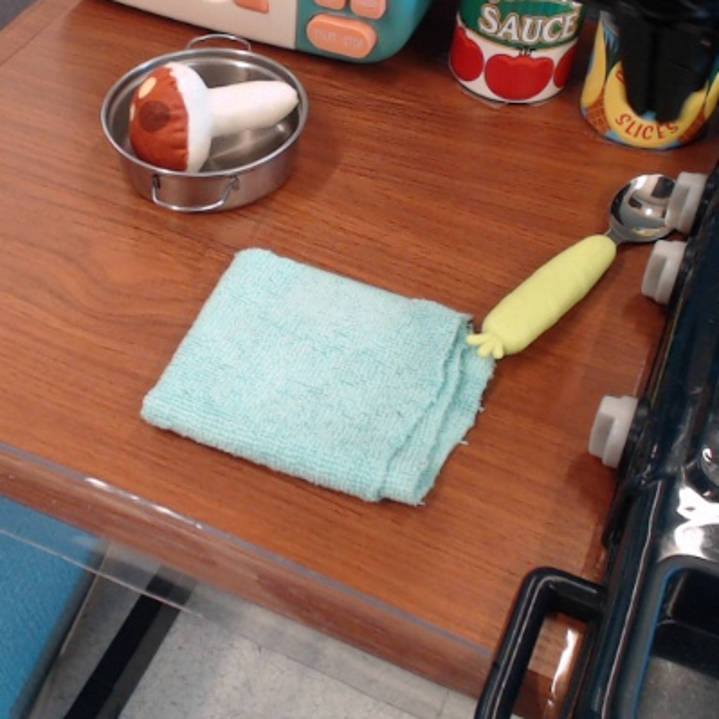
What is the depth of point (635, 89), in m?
0.424
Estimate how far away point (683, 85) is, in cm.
40.6
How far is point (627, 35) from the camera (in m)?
0.406
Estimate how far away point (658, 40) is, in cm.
41.9
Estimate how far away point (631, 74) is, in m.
0.419
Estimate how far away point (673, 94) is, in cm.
41.3
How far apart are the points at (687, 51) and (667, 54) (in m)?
0.037
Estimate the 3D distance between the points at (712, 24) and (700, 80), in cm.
2.3
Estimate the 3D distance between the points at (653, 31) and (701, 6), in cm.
2.3
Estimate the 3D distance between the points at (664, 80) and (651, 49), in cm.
3.0
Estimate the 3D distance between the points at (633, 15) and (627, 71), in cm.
2.7
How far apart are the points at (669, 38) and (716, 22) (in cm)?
4.0
